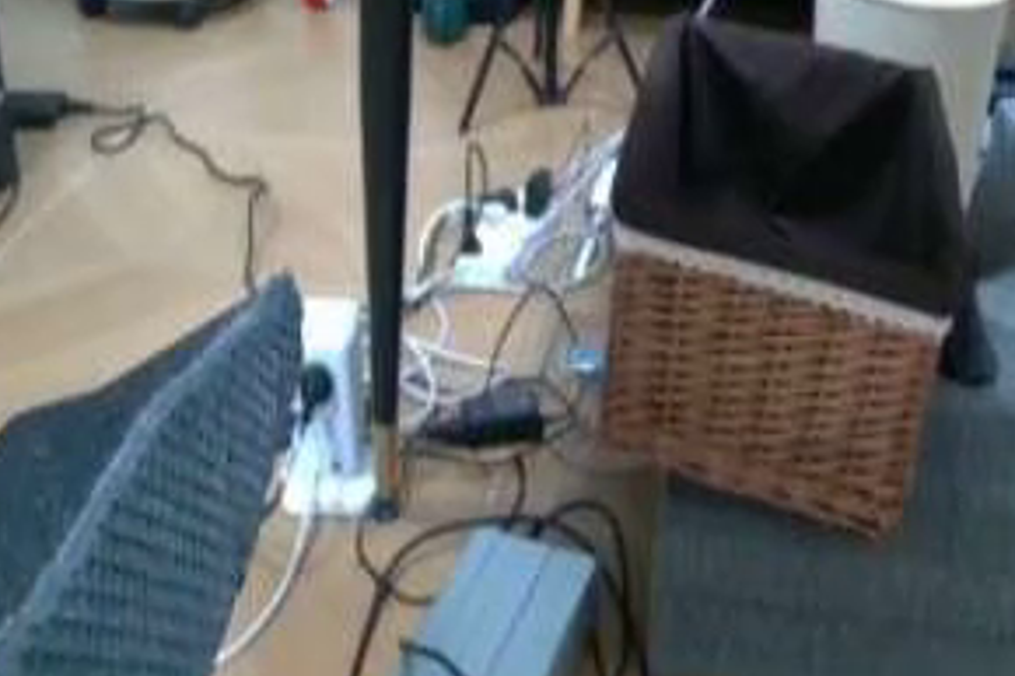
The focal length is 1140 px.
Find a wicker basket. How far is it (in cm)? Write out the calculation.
Location: (768, 383)
Endpoints: (614, 346), (922, 429)
Span in pixels = sqrt((922 - 614)^2 + (429 - 346)^2) = 319 px
Physical span: about 28.1 cm
Distance from the camera = focal length * physical span / span in pixels = 1140 * 28.1 / 319 = 100.4 cm
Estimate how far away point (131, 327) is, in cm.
146.8
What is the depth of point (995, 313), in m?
1.375
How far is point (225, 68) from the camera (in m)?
2.172
